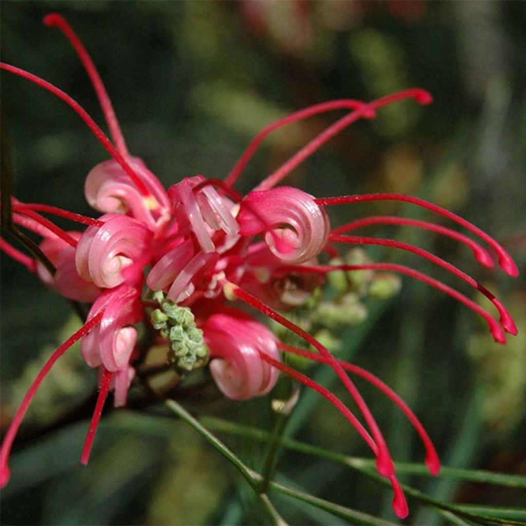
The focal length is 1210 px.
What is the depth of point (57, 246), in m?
0.14
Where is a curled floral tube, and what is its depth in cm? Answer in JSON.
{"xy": [240, 354], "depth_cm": 13.3}
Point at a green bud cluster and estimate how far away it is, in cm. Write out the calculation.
Pixel: (339, 302)
Edges: (285, 343), (383, 271)
Size in the image = sqrt((383 - 285)**2 + (343 - 271)**2) = 122 px
Real size ~ 1.5 cm
Depth = focal length * real size / size in the image = 1210 * 1.5 / 122 = 14.9 cm
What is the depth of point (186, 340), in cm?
12.8
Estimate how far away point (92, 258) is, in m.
0.13
